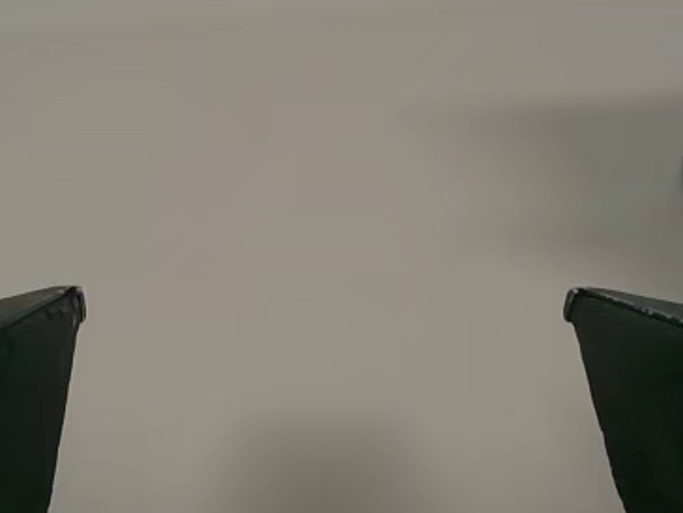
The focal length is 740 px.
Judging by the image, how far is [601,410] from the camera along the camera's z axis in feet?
0.327

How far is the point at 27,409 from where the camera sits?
76 mm

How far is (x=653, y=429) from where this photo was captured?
0.087 metres

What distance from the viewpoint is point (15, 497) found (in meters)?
0.073

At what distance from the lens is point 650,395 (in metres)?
0.088

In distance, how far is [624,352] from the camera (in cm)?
9.4

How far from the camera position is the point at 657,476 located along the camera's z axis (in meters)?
0.086
